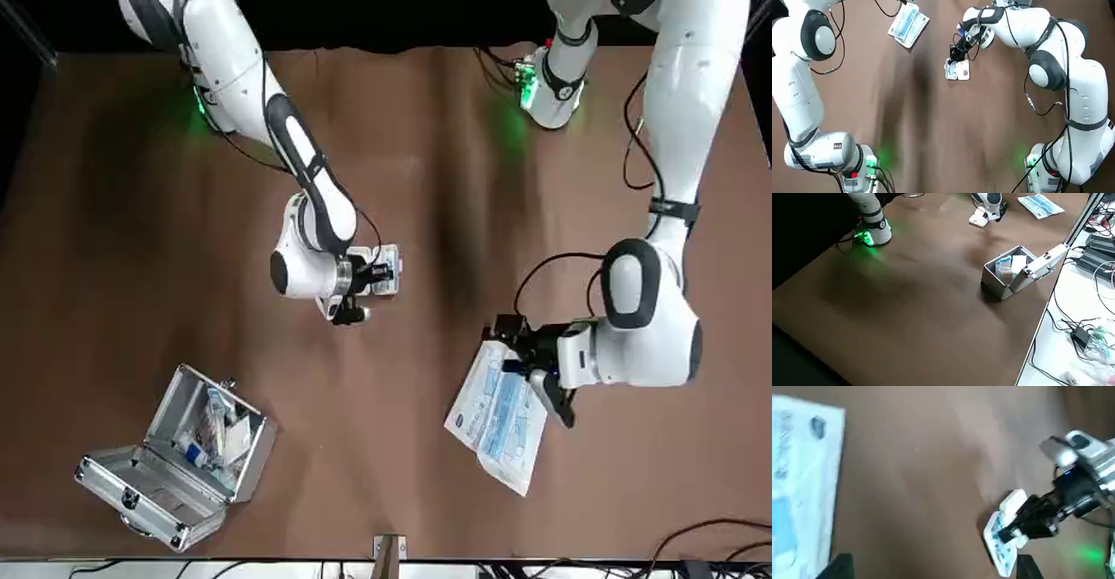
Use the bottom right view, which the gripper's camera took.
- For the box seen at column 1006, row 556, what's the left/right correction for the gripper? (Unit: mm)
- right 108 millimetres
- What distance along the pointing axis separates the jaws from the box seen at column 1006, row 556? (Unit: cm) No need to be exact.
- ~37 centimetres
